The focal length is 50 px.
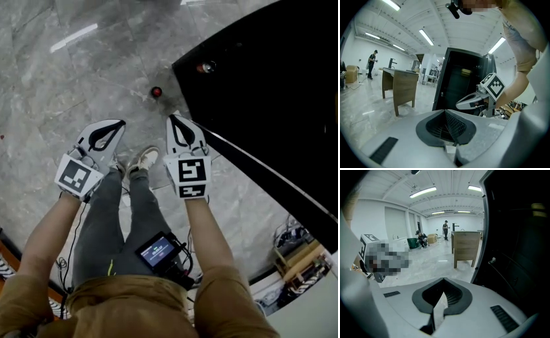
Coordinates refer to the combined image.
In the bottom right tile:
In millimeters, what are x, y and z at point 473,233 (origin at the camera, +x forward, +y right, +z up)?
(736, 467, 331)

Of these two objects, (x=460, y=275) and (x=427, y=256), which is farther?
(x=427, y=256)

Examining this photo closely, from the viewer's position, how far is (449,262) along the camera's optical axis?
1264 mm

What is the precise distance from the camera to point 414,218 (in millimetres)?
2962

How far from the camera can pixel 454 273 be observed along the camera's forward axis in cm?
92.5

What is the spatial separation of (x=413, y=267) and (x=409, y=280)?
38.8cm

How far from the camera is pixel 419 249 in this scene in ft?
7.33

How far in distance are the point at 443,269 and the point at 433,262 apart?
15.99 inches

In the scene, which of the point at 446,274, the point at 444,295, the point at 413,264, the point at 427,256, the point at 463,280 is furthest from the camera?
the point at 427,256

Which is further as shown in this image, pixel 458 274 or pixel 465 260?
pixel 465 260

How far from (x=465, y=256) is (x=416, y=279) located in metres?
1.05

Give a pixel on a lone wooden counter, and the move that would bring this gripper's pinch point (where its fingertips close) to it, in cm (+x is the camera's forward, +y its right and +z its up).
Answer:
[465,247], offset (73.9, 35.0, 16.4)

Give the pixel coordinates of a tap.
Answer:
(454, 226)

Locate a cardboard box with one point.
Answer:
(432, 238)

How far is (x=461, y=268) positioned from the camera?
1045mm

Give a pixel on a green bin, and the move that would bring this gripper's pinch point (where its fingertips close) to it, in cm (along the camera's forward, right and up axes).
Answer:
(412,243), offset (222.2, -178.7, 61.5)

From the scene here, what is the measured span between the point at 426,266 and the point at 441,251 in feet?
3.11

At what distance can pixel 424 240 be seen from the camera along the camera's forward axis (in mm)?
2295

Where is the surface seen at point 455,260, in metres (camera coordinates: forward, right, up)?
(0.963, 0.179, -0.138)

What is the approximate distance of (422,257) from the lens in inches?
60.61

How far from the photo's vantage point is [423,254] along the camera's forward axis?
172.1 cm
